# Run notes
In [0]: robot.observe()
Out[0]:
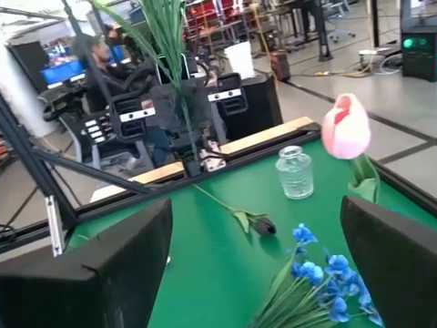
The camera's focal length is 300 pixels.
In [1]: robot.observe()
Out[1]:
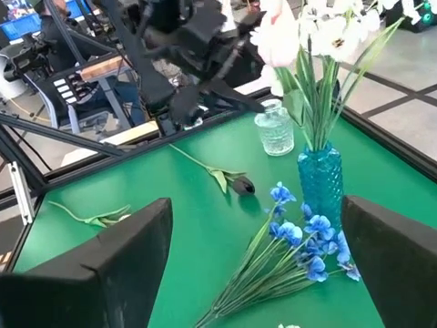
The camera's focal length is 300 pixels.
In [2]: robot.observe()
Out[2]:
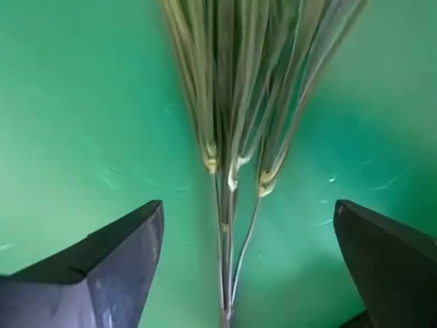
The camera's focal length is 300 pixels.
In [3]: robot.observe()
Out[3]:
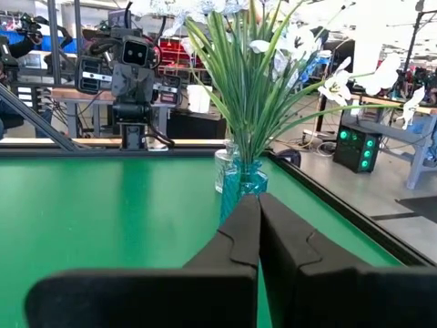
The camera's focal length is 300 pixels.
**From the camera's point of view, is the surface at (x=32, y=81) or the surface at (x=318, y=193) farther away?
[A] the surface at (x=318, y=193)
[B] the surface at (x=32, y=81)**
[B]

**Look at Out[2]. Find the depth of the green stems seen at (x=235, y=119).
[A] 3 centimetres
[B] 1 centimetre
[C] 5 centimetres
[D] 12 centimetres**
[D]

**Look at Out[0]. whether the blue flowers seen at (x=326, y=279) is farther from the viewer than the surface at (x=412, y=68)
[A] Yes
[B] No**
[B]

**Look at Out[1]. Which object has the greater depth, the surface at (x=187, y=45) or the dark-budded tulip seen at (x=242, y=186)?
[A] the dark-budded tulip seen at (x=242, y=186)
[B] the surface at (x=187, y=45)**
[A]

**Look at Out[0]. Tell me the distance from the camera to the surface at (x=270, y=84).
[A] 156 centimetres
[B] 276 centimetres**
[B]

